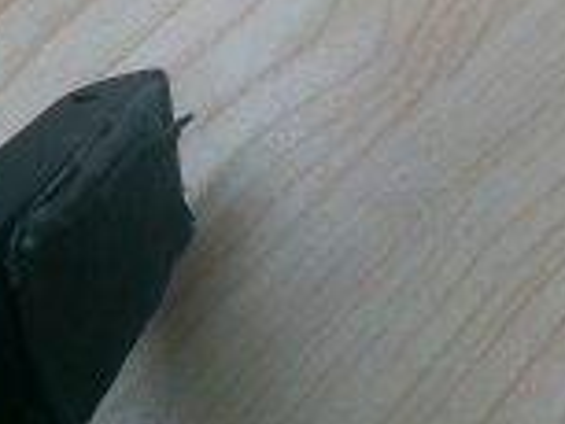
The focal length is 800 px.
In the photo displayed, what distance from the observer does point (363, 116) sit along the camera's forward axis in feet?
0.353

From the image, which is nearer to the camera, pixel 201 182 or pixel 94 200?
pixel 94 200

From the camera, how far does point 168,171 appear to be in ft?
0.301

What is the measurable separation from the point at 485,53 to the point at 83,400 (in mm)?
67

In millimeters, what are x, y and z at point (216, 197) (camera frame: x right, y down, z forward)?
(-8, -2, 107)

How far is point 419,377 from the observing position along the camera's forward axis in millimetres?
95

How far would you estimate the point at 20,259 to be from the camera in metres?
0.066

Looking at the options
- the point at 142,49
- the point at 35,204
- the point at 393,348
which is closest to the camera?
the point at 35,204

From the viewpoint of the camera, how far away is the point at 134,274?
0.276 ft

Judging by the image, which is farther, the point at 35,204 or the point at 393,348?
the point at 393,348

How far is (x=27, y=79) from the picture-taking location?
0.387ft

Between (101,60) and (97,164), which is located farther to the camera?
(101,60)

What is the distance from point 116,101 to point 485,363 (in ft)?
0.168

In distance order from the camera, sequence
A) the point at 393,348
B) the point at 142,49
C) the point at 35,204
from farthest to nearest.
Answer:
the point at 142,49 > the point at 393,348 > the point at 35,204

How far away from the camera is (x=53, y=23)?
121 millimetres

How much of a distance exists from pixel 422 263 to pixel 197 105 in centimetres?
3.8

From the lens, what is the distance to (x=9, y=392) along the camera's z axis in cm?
6.9

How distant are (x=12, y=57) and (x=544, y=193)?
0.250 ft

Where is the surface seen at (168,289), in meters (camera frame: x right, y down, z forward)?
(-0.013, 0.009, 0.104)

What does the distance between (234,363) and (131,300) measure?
0.021m

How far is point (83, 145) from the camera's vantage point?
3.08 inches

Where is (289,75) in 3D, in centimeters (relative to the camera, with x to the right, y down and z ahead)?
(0.1, -1.9, 11.1)

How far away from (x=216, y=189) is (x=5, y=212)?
0.137 ft
